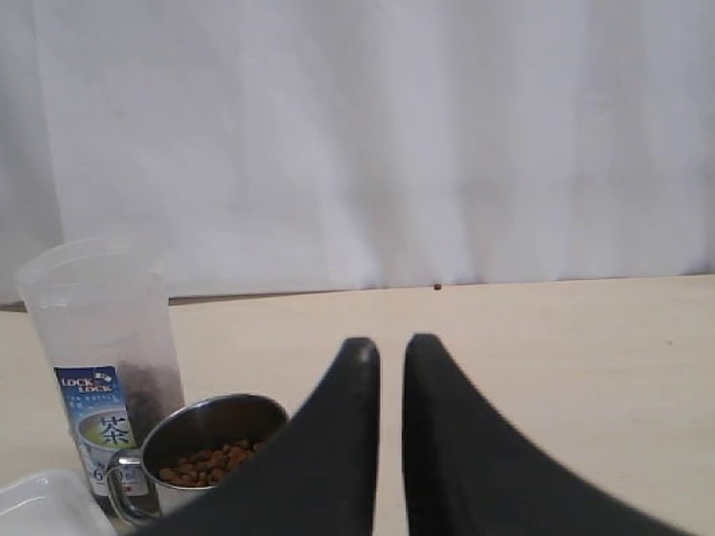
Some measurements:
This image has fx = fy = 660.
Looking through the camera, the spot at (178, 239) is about 28.2 in away.
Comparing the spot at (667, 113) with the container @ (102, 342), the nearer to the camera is the container @ (102, 342).
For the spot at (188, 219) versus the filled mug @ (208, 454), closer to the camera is the filled mug @ (208, 454).
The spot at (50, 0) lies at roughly 24.0 in from the camera.
